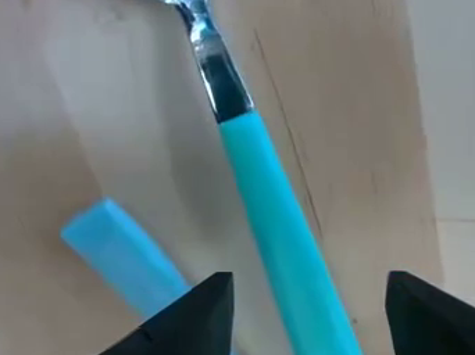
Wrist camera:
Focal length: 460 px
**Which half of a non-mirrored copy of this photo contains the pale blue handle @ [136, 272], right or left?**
left

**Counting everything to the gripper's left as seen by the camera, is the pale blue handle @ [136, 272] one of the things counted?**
yes

